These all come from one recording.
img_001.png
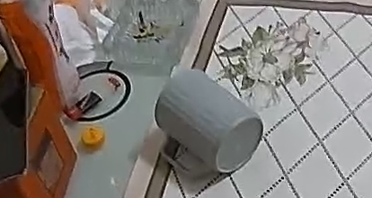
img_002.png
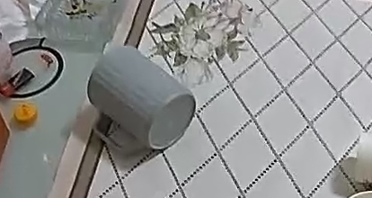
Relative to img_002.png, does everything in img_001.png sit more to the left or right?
right
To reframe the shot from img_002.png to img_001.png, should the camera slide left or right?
left
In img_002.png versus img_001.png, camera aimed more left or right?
right
